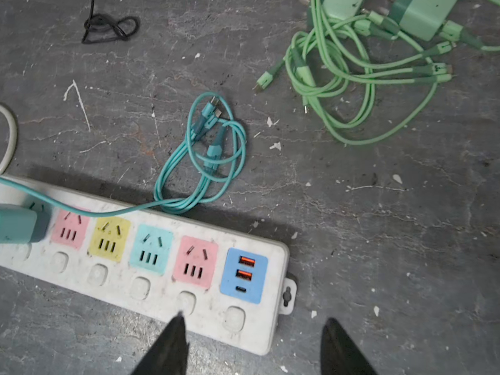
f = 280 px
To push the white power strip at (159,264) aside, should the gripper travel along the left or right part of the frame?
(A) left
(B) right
(A) left
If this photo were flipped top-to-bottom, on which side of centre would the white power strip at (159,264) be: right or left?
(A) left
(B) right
(A) left
